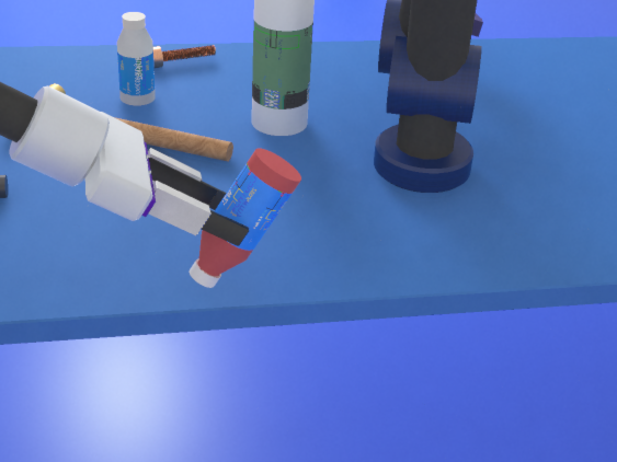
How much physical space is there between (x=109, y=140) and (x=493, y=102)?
687mm

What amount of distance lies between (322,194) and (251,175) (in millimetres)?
262

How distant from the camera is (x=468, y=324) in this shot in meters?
2.021

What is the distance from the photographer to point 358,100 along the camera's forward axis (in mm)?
1415

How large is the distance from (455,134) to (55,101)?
20.96 inches

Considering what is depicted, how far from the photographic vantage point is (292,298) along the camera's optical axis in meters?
1.042

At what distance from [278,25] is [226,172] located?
193 millimetres

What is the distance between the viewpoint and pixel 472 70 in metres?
1.147

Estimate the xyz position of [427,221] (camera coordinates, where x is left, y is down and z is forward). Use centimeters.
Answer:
(-14.1, -1.1, 117.1)

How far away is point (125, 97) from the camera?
136.4cm

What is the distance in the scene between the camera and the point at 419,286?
42.10 inches

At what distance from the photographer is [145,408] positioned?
1787mm

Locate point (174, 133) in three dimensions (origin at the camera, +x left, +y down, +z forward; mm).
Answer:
(169, -124, 1260)

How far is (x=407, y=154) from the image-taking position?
1.227 metres

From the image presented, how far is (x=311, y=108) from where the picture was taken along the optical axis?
138.6 cm

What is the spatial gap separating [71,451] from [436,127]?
89.9 cm

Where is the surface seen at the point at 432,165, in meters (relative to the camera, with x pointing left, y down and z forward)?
(-0.151, -0.080, 1.209)
